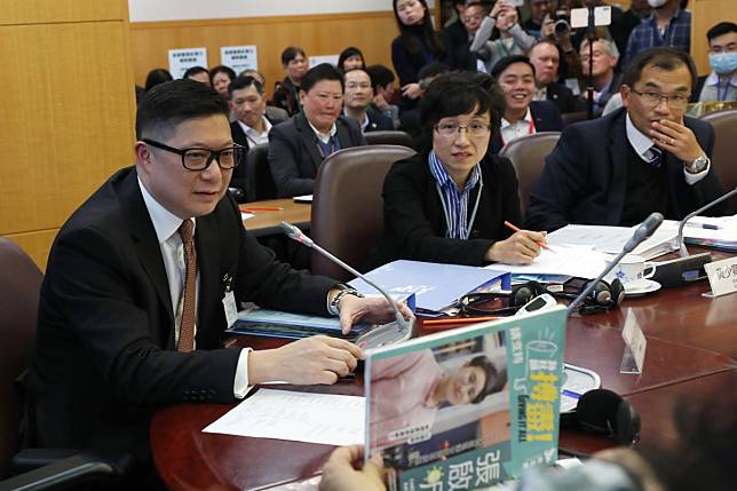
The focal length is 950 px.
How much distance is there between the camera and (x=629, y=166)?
3180mm

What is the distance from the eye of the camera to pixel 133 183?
1981 mm

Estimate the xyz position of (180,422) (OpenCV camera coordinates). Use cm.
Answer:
(-31, 30, 159)

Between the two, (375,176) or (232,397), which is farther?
(375,176)

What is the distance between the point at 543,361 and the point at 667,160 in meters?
2.21

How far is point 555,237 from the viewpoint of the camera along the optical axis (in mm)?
2717

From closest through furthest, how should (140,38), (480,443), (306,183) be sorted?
(480,443) < (306,183) < (140,38)

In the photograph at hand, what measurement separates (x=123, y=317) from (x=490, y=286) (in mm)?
897

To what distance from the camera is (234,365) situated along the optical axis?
1.68 metres

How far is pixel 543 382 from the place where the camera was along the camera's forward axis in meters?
1.17

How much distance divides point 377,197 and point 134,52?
5.92 metres

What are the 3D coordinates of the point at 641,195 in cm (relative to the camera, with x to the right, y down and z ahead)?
(91, -17, 318)

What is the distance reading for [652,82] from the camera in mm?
3076

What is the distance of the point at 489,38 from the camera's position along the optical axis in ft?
24.7

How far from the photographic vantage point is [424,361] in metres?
1.04

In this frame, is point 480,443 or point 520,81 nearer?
point 480,443

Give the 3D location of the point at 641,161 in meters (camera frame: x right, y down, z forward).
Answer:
(0.91, -0.28, 3.18)

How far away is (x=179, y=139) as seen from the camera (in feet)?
6.31

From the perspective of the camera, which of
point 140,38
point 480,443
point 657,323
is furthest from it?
point 140,38

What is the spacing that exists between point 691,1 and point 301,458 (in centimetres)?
533

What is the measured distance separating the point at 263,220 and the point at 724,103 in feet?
8.91

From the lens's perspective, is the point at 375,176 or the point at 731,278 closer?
the point at 731,278

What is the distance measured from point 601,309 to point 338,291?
59 cm
